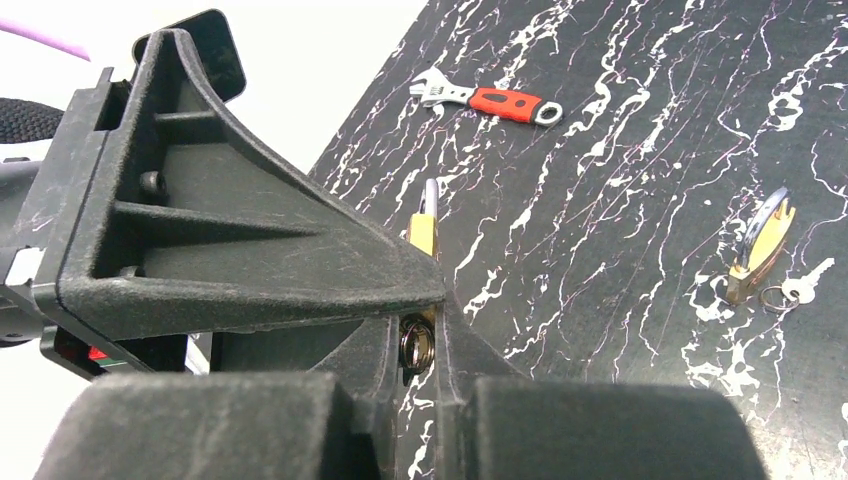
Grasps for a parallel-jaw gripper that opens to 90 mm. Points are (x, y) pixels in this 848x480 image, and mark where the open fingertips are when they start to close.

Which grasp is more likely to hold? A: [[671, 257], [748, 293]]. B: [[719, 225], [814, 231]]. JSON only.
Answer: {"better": "B", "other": "misses"}

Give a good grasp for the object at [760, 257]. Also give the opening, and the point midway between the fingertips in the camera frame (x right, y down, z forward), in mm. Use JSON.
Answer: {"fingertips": [[741, 218], [788, 238]], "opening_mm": 29, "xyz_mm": [226, -11, 286]}

